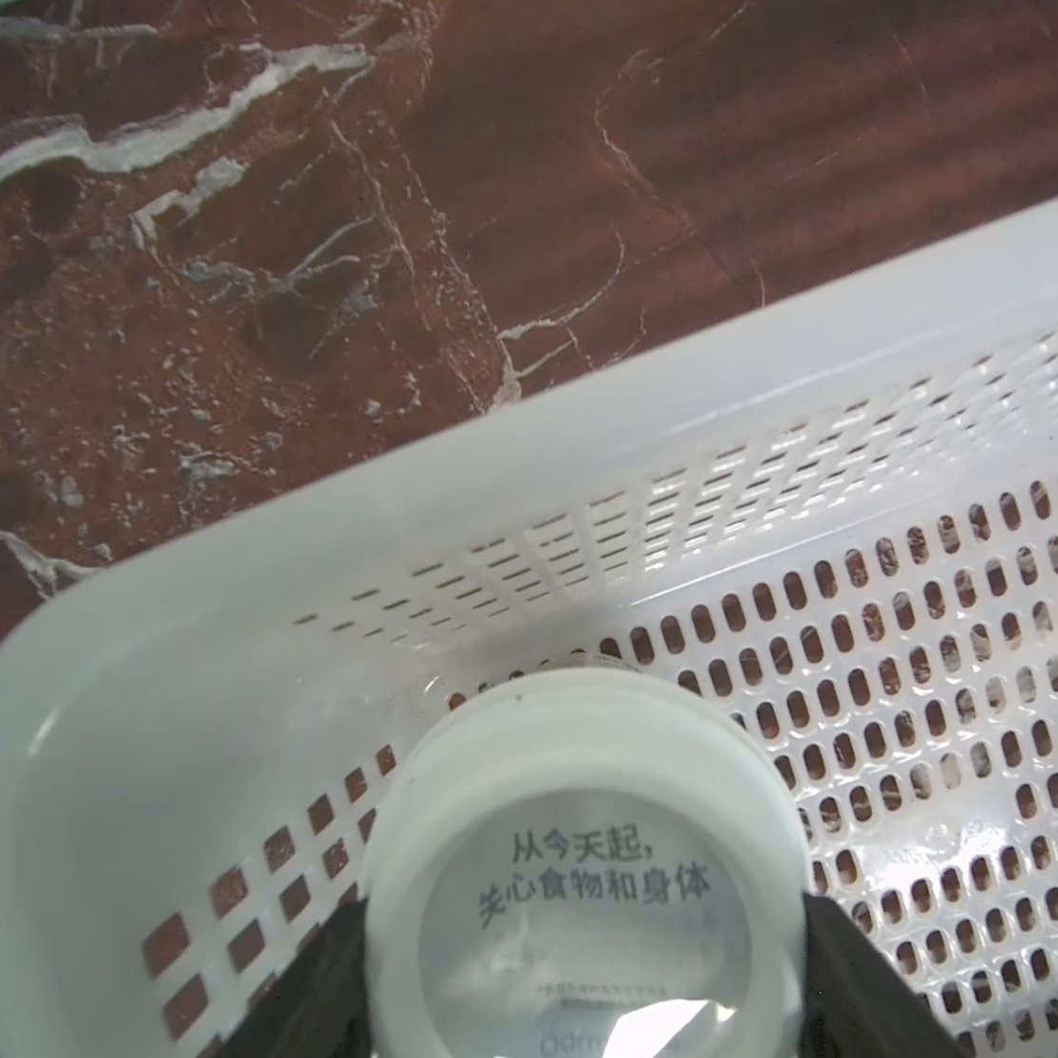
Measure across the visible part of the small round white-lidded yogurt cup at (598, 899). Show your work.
True span ≈ 6.0 cm
Edges: (365, 899), (804, 899)
Span in pixels = 804 − 365 = 439 px
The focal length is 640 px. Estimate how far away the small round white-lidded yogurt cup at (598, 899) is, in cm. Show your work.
Distance from the camera = focal length × true span ÷ span in pixels = 640 × 6.0 ÷ 439 = 8.7 cm
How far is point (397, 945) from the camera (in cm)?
8.6
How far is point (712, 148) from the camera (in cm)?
18.6
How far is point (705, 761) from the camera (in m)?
0.091
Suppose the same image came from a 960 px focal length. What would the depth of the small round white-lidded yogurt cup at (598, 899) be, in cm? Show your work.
Distance from the camera = focal length × true span ÷ span in pixels = 960 × 6.0 ÷ 439 = 13.1 cm
